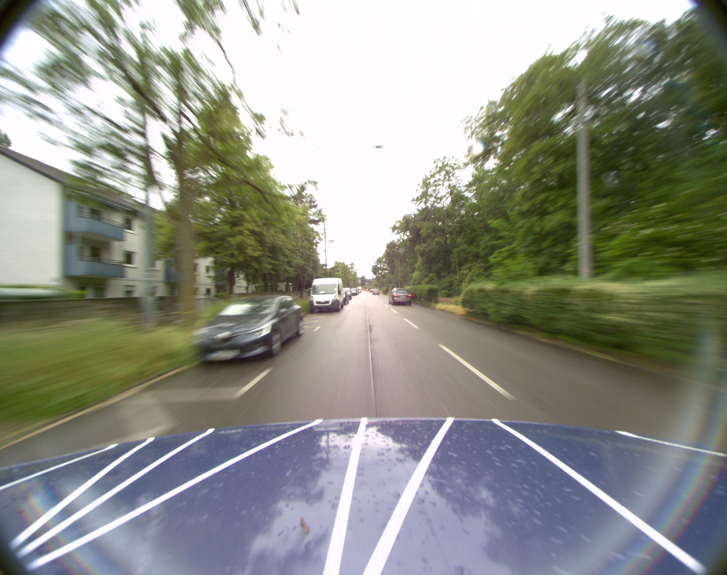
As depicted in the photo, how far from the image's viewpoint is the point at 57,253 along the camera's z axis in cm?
1584

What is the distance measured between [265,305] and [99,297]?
65.6 feet

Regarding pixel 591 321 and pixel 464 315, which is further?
pixel 464 315

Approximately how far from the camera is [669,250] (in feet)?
31.6

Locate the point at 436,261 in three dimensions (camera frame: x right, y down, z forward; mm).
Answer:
(11485, -4526, 40751)

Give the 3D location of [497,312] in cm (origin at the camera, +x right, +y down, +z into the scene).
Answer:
(504, 82, 967)

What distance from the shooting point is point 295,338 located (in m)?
8.52

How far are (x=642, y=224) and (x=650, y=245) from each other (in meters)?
3.02

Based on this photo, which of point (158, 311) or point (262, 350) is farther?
point (158, 311)

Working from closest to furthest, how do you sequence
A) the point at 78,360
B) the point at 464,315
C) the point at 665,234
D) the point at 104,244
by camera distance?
the point at 78,360
the point at 665,234
the point at 464,315
the point at 104,244

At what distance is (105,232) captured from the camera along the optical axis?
17.3 metres

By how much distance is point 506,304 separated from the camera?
9095 mm

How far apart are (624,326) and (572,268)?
32.6 ft

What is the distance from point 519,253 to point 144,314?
63.5 ft

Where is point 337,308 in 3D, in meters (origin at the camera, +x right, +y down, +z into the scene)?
(-1.86, 1.24, 17.45)

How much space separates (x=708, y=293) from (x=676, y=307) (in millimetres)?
389

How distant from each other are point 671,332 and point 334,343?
714cm

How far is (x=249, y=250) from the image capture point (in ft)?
47.3

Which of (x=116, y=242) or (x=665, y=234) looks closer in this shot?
(x=665, y=234)

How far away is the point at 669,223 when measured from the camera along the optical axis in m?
9.71

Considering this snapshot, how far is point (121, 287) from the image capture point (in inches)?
780

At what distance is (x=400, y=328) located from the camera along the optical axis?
10134 mm

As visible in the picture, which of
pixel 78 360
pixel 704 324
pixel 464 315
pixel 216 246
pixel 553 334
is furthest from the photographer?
pixel 216 246
